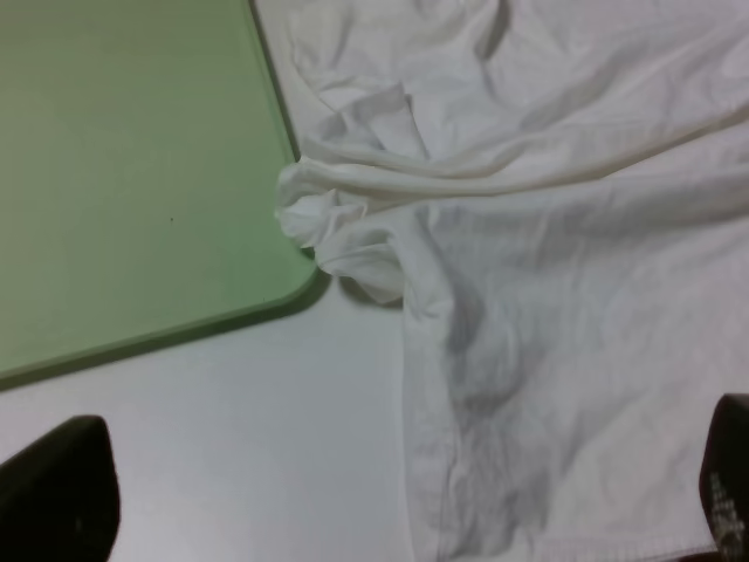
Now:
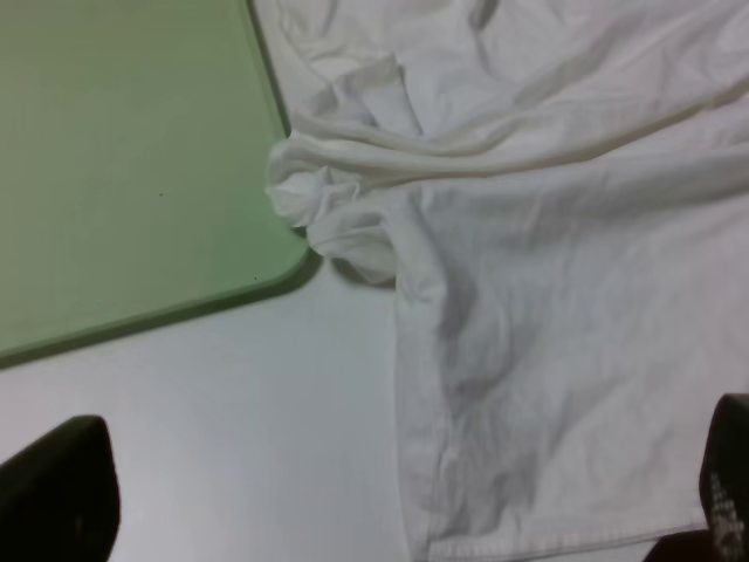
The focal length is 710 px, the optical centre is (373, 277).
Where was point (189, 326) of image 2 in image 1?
[196, 345]
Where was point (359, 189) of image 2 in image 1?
[367, 209]
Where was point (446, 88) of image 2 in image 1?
[453, 114]
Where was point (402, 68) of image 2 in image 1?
[409, 97]
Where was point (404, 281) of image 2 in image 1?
[411, 297]
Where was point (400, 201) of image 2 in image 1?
[407, 219]
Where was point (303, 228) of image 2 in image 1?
[311, 249]
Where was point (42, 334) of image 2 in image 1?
[51, 353]
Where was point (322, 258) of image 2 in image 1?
[330, 277]
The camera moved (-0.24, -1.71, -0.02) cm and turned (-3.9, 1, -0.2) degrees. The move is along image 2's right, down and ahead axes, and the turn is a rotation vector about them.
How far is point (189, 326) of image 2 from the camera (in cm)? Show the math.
In image 1: (196, 345)
Lens distortion: small
Without the rotation = (196, 345) rotated by (3.9, -1, 0.2) degrees = (183, 296)
Disparity in y = 296 - 326 = -30 px
Pixels from centre = 296 - 277 = 19 px
Depth = (focal length * move down - pixels from centre * move ahead) / disparity = (710 * (-1.71) - 19 * (-0.02)) / (-30) = (-1214.1 - (-0.38)) / (-30) = -1213.72 / (-30) = 40.5 cm
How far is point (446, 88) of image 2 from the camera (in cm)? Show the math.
In image 1: (453, 114)
Lens distortion: small
Without the rotation = (453, 114) rotated by (3.9, -1, 0.2) degrees = (442, 63)
Disparity in y = 63 - 88 = -25 px
Pixels from centre = 63 - 277 = -214 px
Depth = (focal length * move down - pixels from centre * move ahead) / disparity = (710 * (-1.71) - (-214) * (-0.02)) / (-25) = (-1214.1 - 4.28) / (-25) = -1218.38 / (-25) = 48.7 cm
